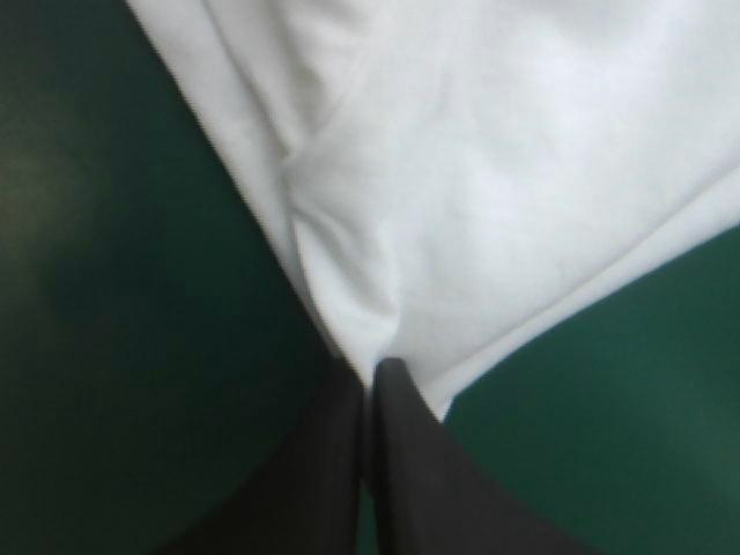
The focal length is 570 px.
the T-shirt at column 486, row 174 camera range ... 12 centimetres
pixel column 115, row 316 to pixel column 468, row 533 depth separation ... 5 centimetres
the T-shirt at column 486, row 174 / pixel column 457, row 360 distance ... 4 centimetres
pixel column 457, row 360 depth value ... 13 centimetres
depth offset pixel column 22, row 427 relative to pixel column 60, row 27 ... 2 centimetres
estimated 3D distance, pixel column 60, row 27 to pixel column 547, row 271 ... 10 centimetres
pixel column 359, row 110 depth ... 11 centimetres
distance from camera to pixel column 547, row 271 ... 12 centimetres
